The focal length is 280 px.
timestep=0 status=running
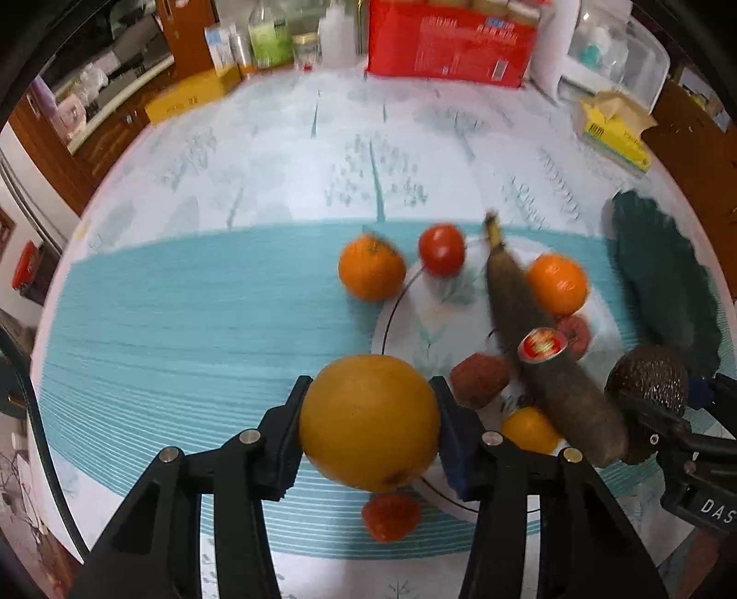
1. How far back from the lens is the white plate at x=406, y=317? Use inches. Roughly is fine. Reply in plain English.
Relative to the camera, the white plate at x=406, y=317 sits at a depth of 7 inches.
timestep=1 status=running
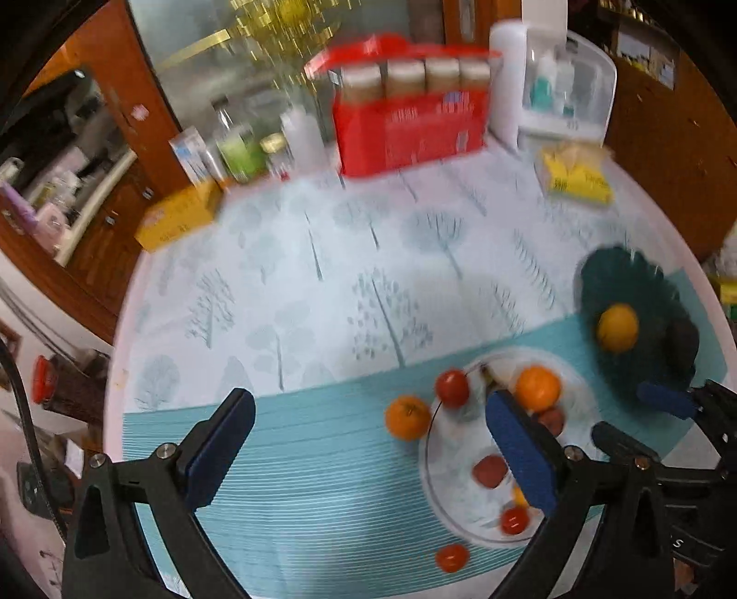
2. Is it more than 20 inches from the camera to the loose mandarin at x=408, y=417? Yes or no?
No
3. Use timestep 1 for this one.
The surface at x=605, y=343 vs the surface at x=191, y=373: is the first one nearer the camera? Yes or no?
Yes
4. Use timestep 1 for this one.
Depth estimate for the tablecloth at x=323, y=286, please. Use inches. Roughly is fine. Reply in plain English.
Relative to the camera, the tablecloth at x=323, y=286 sits at a depth of 13 inches.
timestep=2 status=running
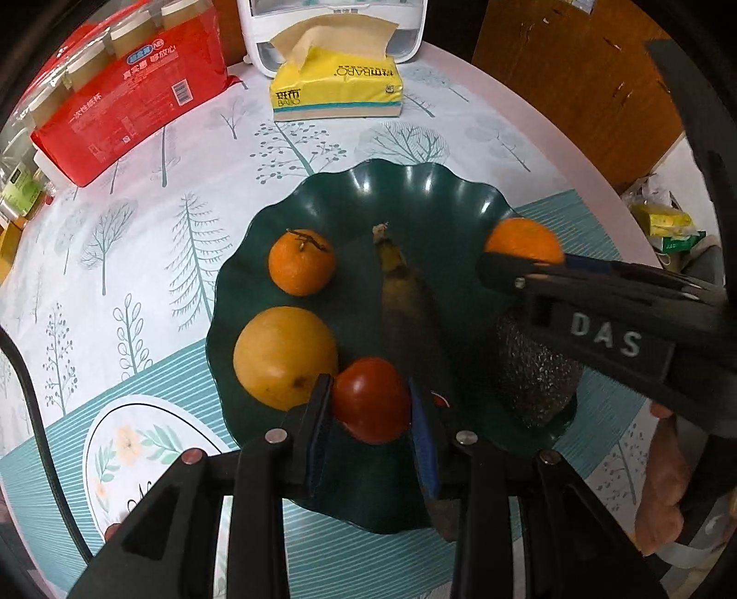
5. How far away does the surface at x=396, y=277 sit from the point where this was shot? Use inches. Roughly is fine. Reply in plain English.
The surface at x=396, y=277 is at a depth of 5 inches.
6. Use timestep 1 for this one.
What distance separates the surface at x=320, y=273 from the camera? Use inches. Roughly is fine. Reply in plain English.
The z-distance from the camera to the surface at x=320, y=273 is 14 inches.
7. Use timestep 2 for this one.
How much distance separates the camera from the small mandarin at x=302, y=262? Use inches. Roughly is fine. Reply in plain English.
Along the camera's viewing axis, the small mandarin at x=302, y=262 is 6 inches out.
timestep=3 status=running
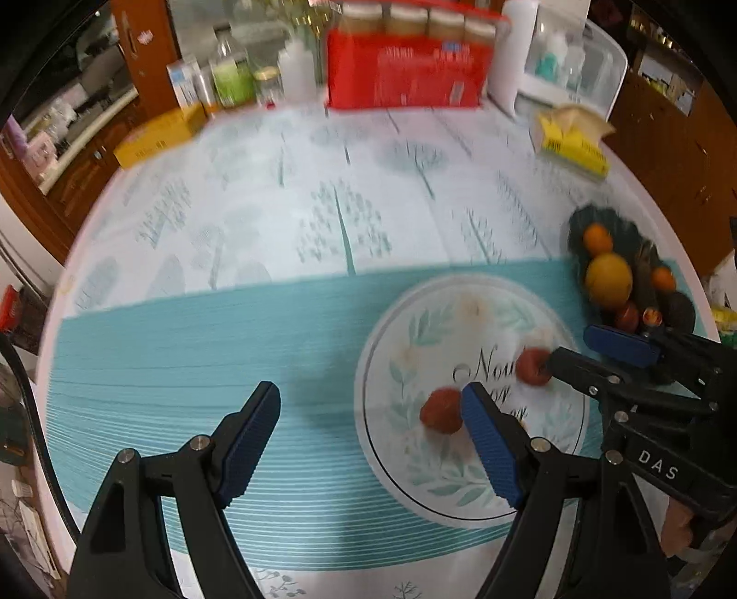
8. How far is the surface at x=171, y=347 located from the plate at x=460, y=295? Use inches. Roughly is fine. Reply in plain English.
From the surface at x=171, y=347 to the plate at x=460, y=295 it is 10 inches.
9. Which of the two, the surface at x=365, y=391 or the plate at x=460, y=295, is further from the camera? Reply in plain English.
Of the surface at x=365, y=391 and the plate at x=460, y=295, the one farther from the camera is the plate at x=460, y=295.
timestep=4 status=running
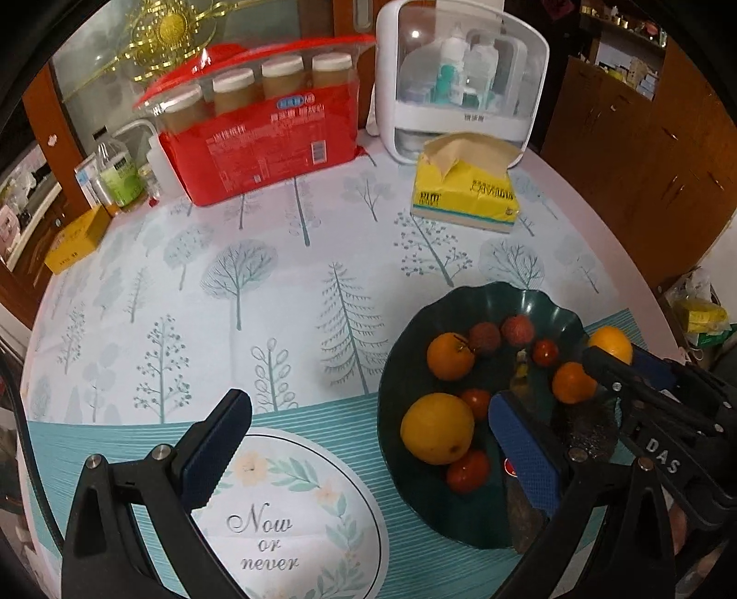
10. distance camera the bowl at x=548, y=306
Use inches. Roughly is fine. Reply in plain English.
The distance between the lens and the bowl at x=548, y=306 is 10 inches.
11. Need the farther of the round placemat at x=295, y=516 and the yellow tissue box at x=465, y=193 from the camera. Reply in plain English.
For the round placemat at x=295, y=516 versus the yellow tissue box at x=465, y=193, the deeper object is the yellow tissue box.
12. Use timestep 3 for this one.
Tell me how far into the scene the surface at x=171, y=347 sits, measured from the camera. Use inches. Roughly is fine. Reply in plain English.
The photo places the surface at x=171, y=347 at a depth of 8 inches.
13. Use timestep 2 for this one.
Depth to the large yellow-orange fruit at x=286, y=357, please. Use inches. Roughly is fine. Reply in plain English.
The camera is separated from the large yellow-orange fruit at x=286, y=357 by 5 inches.
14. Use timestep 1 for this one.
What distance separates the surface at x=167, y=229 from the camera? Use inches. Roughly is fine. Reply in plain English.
Relative to the camera, the surface at x=167, y=229 sits at a depth of 17 inches.
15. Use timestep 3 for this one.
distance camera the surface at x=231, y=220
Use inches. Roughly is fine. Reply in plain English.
From the lens, the surface at x=231, y=220 is about 10 inches away.
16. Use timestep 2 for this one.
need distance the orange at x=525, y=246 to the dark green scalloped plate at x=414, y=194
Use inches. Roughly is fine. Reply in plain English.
The straight-line distance between the orange at x=525, y=246 and the dark green scalloped plate at x=414, y=194 is 4 inches.
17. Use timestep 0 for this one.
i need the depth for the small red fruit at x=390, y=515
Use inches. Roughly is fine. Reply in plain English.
The depth of the small red fruit at x=390, y=515 is 4 inches.
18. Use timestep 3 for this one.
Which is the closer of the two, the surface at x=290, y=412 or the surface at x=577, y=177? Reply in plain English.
Of the two, the surface at x=290, y=412 and the surface at x=577, y=177, the one nearest the camera is the surface at x=290, y=412.
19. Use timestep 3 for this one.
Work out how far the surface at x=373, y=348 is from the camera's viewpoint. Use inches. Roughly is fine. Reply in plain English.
Measured from the camera, the surface at x=373, y=348 is 8 inches away.
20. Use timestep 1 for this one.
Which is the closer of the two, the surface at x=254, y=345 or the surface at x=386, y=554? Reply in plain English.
Between the surface at x=254, y=345 and the surface at x=386, y=554, the one more in the foreground is the surface at x=386, y=554.
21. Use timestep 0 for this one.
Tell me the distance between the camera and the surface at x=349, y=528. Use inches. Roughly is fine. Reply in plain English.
The depth of the surface at x=349, y=528 is 5 inches.
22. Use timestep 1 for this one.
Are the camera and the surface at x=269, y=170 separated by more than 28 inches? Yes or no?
No
